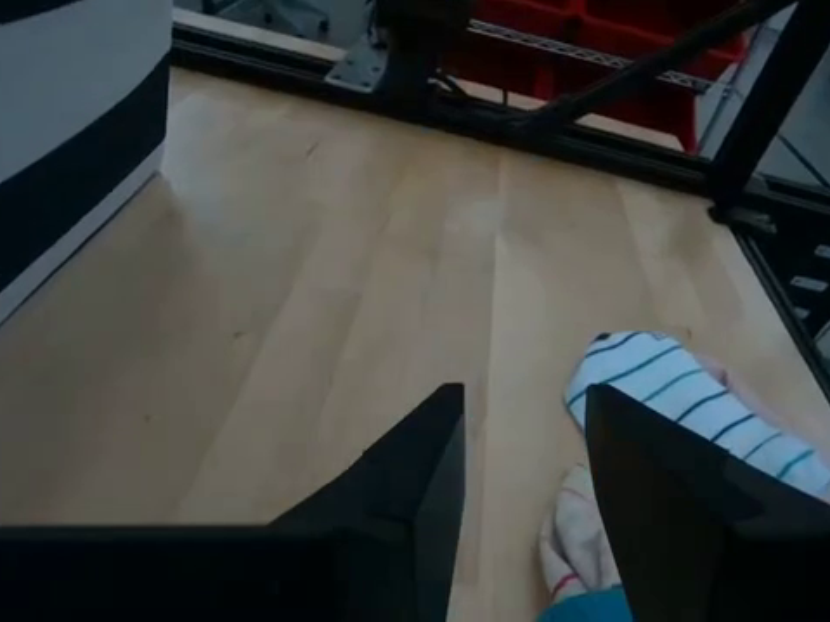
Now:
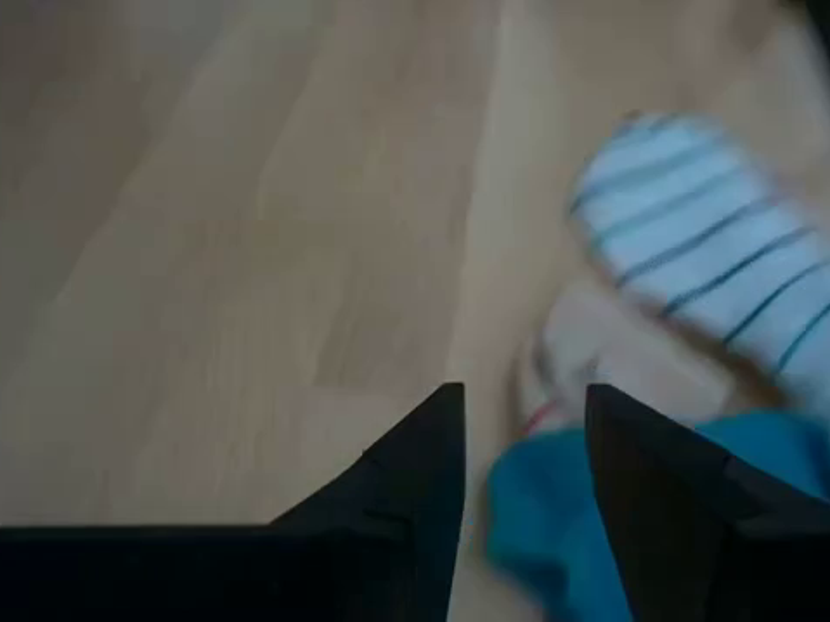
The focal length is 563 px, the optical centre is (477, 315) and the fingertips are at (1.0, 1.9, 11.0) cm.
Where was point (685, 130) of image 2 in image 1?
[650, 335]
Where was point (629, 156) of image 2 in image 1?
[608, 360]
